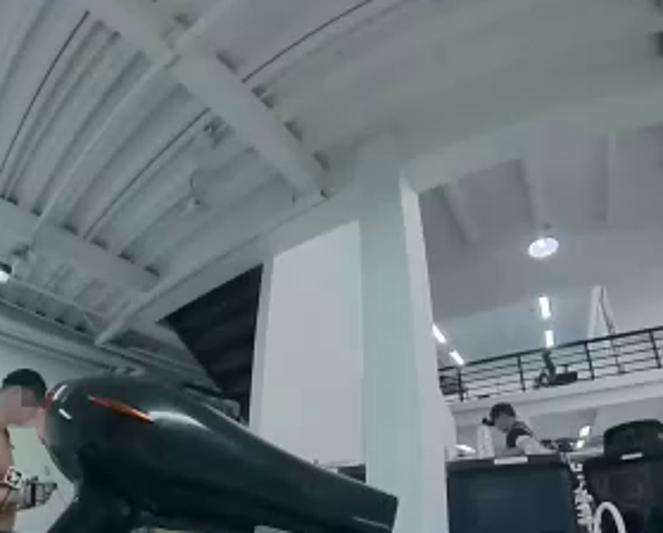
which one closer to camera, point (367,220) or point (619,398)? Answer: point (367,220)
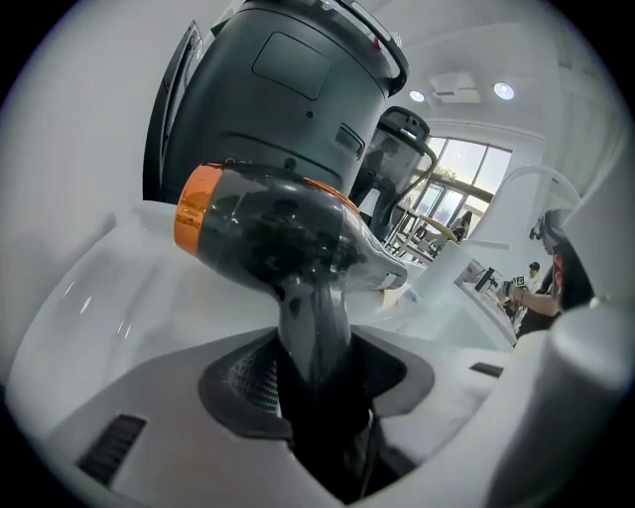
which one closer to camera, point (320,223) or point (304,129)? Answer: point (320,223)
